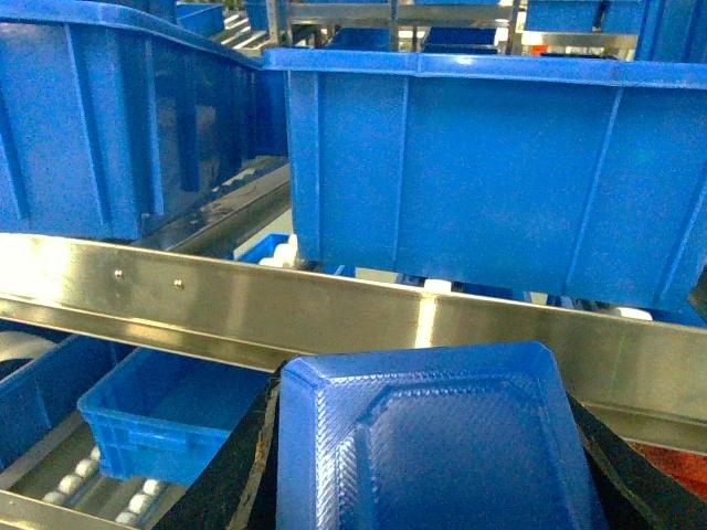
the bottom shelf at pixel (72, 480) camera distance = 79 cm
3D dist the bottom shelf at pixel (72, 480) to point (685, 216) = 98 cm
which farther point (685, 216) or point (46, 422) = point (46, 422)
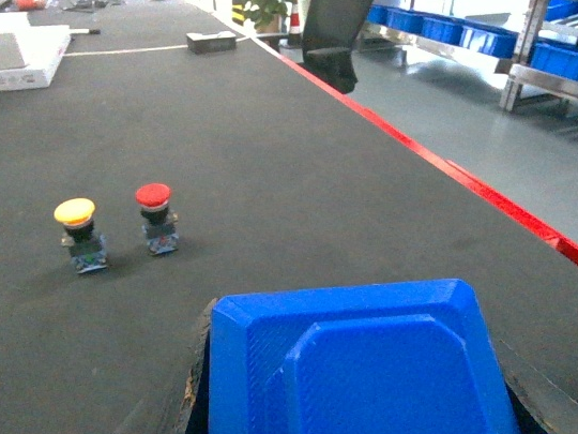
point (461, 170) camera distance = 70 cm
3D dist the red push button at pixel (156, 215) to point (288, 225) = 17 cm
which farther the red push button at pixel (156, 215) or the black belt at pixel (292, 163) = the black belt
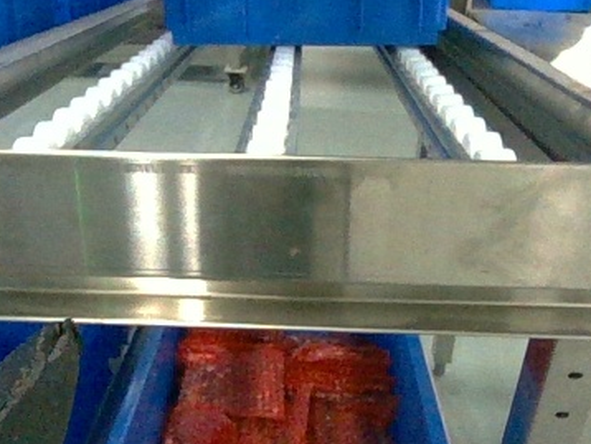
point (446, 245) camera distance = 33 cm
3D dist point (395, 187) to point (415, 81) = 36 cm
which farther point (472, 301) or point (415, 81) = point (415, 81)
